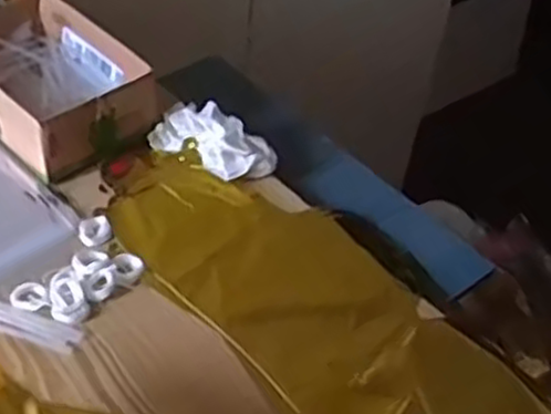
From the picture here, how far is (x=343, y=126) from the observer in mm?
1711

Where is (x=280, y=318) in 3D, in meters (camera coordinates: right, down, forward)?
(0.004, 0.088, 0.629)

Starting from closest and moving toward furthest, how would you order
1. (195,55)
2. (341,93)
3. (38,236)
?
(38,236) → (195,55) → (341,93)

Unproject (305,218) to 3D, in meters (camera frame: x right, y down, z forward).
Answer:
(0.027, 0.011, 0.712)

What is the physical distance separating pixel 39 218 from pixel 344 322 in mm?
276

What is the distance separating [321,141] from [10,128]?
0.302 metres

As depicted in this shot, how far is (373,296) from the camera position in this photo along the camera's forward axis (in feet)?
2.108

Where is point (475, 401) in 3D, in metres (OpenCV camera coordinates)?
(0.149, 0.146, 0.597)

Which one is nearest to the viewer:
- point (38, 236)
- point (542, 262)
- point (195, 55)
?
point (38, 236)

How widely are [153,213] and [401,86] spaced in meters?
1.041

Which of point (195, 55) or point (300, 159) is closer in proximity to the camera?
point (300, 159)

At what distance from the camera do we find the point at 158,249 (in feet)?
2.218

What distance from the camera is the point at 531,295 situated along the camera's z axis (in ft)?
3.424

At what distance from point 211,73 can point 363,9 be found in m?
0.729

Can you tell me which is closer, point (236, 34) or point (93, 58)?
point (93, 58)

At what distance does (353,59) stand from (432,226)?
92.0 centimetres

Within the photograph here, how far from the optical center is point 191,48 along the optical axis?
111.6 centimetres

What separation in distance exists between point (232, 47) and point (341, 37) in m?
0.493

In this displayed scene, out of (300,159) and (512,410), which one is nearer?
(512,410)

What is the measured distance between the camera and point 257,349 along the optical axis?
23.90 inches

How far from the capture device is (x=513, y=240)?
1.044 meters

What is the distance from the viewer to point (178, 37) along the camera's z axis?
3.602 feet

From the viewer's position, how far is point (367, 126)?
1691mm
